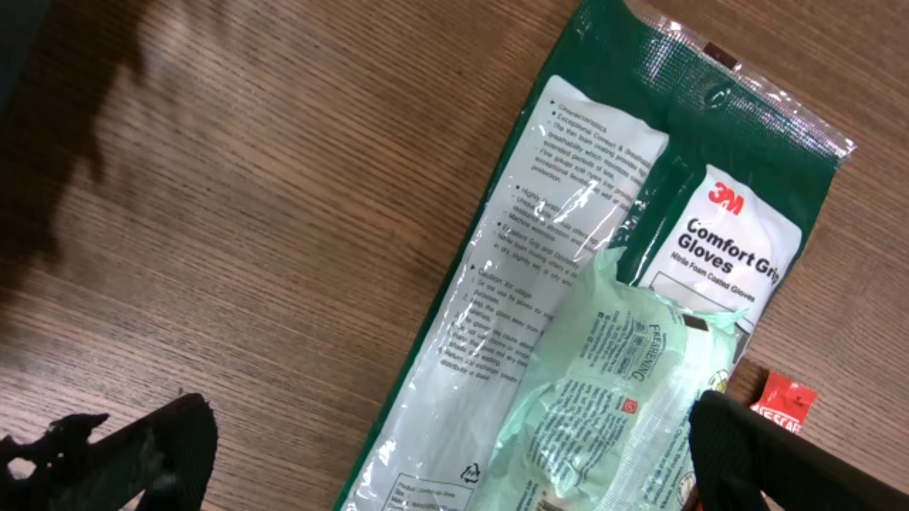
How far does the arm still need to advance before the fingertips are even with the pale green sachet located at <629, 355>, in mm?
roughly 49 mm
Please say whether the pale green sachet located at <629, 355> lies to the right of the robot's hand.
yes
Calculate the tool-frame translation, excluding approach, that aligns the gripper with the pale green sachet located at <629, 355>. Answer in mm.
57 mm right / 22 mm down
